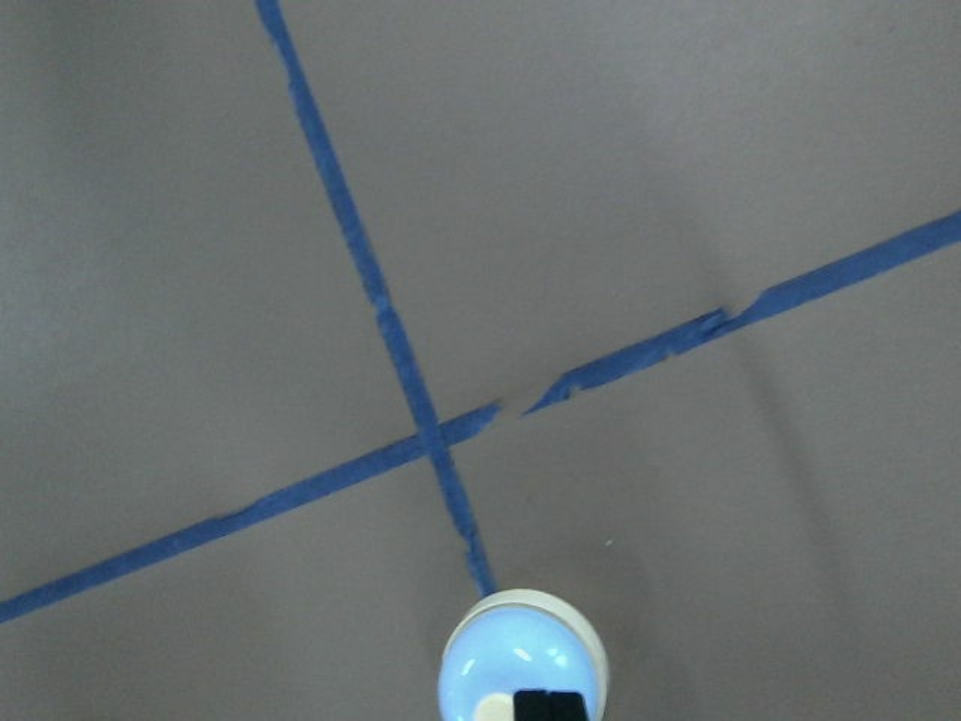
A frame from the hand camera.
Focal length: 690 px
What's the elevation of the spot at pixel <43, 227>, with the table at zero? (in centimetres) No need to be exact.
0cm
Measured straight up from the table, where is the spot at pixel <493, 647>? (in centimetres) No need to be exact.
4cm
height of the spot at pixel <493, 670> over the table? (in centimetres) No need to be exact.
4cm
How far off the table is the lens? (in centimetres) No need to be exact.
28cm
